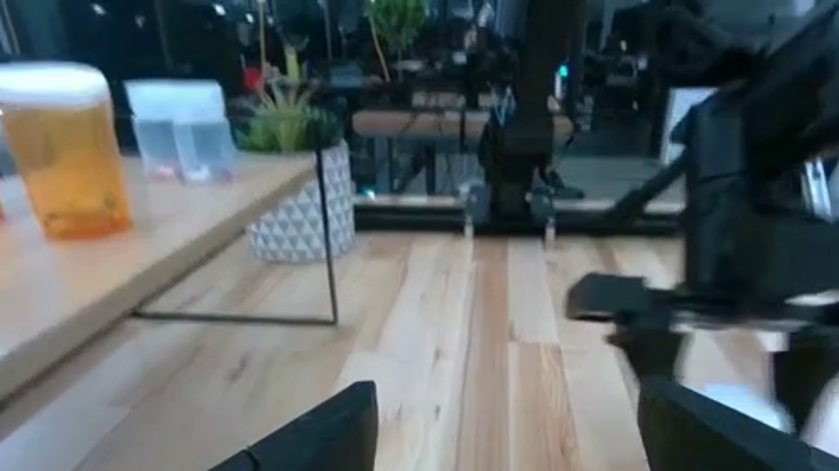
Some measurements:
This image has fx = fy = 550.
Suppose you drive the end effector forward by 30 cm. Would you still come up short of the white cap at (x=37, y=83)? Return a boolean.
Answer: False
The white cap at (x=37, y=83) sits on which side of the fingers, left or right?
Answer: That's left.
